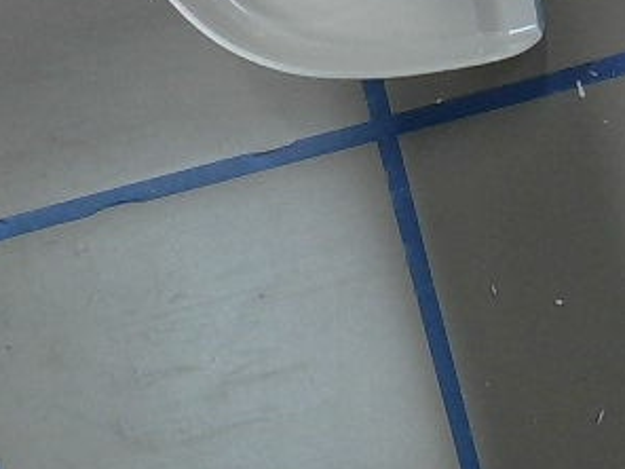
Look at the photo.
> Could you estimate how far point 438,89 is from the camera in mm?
approximately 456 mm
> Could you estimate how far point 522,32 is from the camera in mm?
approximately 441 mm
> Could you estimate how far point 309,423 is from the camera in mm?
approximately 495 mm
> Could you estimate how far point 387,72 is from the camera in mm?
approximately 409 mm
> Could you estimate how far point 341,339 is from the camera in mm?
approximately 484 mm
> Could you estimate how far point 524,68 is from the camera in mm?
approximately 451 mm
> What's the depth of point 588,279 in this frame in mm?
approximately 472 mm
